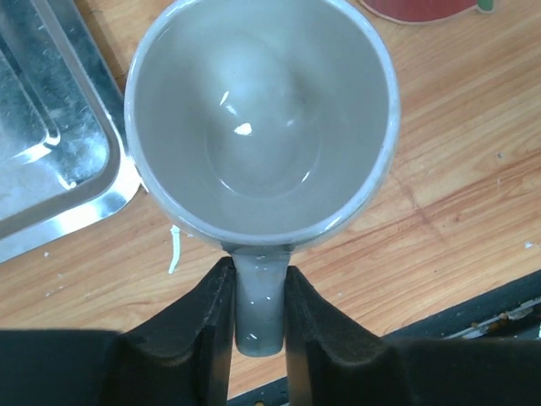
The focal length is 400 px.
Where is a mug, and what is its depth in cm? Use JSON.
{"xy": [264, 96], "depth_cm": 14.1}
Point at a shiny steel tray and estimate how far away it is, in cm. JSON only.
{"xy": [0, 166], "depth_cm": 20.4}
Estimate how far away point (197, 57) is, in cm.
12.6
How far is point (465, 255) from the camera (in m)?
0.23
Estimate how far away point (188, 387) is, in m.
0.06
